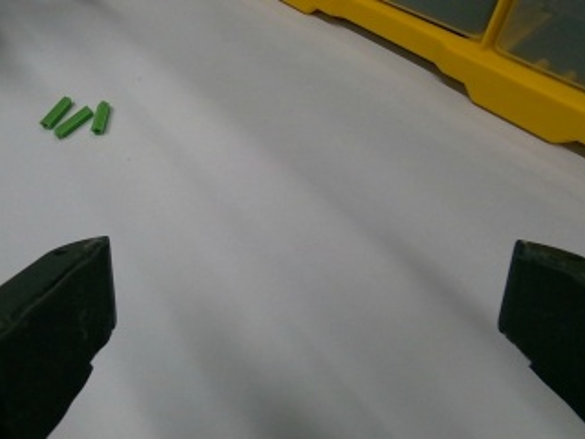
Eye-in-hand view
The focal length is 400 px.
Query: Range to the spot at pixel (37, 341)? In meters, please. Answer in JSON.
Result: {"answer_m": 0.060}
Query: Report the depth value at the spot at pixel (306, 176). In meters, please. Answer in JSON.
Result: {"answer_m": 0.204}
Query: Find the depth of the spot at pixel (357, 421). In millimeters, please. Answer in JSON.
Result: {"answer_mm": 137}
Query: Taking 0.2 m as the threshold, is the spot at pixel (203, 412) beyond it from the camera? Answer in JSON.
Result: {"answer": false}
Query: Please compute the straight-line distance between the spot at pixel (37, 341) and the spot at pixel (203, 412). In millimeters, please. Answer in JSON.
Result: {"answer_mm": 91}
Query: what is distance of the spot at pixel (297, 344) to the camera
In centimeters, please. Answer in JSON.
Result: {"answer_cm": 15.2}
